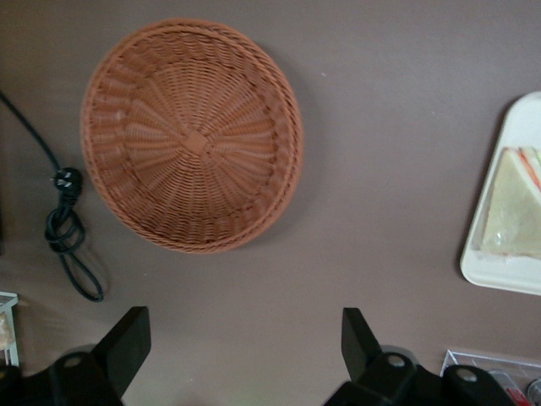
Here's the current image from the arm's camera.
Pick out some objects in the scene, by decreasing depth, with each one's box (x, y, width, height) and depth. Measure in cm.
1. black power cord: [0, 91, 104, 211], 52.7 cm
2. clear plastic container: [440, 350, 101, 45], 50.8 cm
3. wrapped sandwich: [481, 147, 60, 111], 44.8 cm
4. brown wicker basket: [81, 19, 222, 234], 44.6 cm
5. white plastic tray: [461, 92, 80, 203], 41.6 cm

